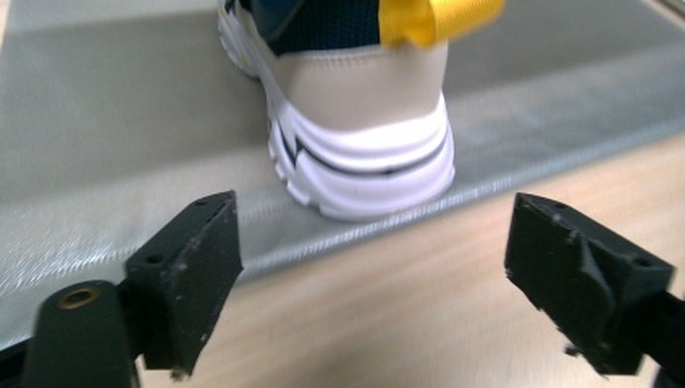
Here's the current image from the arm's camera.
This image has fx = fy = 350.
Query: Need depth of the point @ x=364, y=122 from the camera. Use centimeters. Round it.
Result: about 13cm
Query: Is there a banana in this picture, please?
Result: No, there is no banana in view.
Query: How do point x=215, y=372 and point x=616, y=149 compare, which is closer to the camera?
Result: point x=215, y=372
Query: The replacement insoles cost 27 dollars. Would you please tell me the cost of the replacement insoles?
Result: The replacement insoles cost 27 dollars.
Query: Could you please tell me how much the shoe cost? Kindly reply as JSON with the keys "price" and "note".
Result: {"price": null, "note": "The shoe's price can't be told from the photo."}
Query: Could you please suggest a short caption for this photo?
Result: Sneaker between gripper fingers
